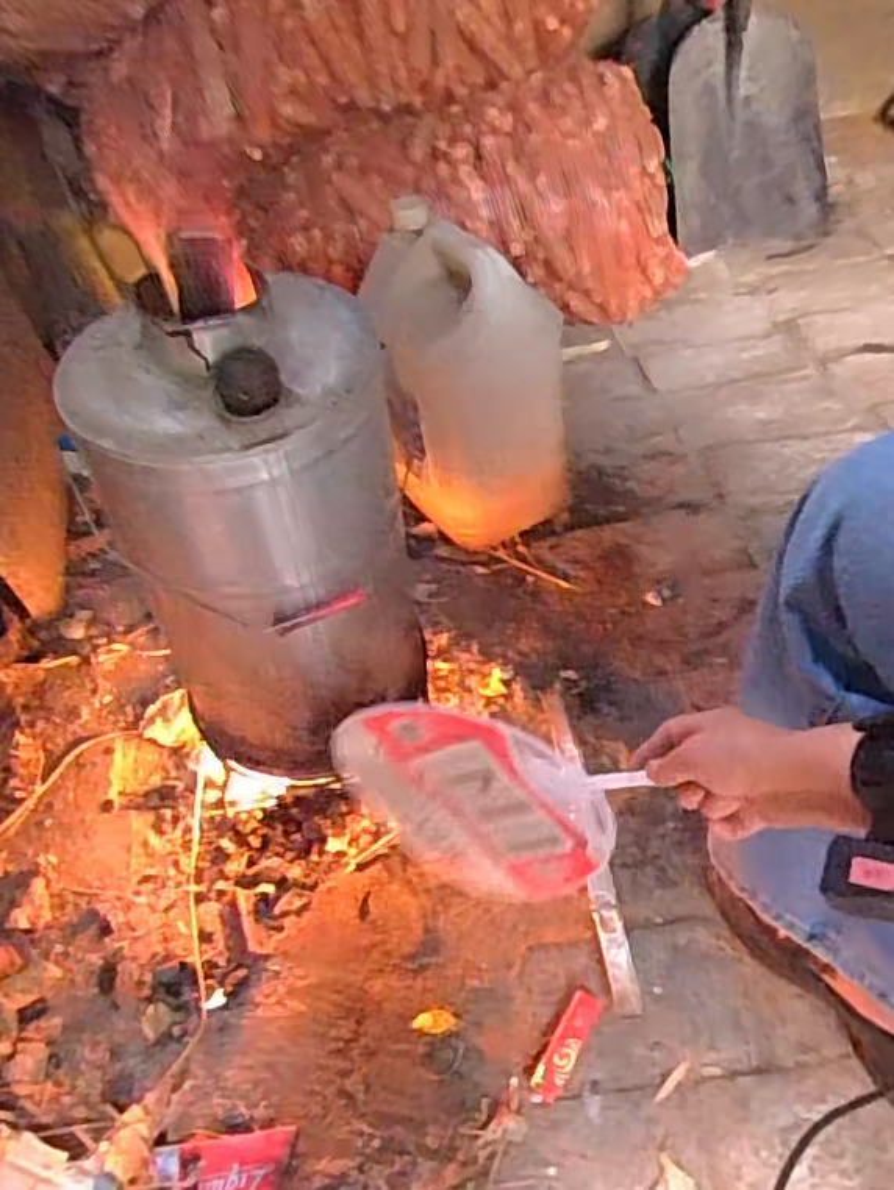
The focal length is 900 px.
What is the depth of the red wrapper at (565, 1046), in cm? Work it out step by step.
Endpoints: (590, 992), (536, 1103)
Actual size ~ 9.9 cm
Apparent size = sqrt((590 - 536)**2 + (1103 - 992)**2) = 123 px
Depth = focal length * actual size / apparent size = 900 * 9.9 / 123 = 72.4 cm
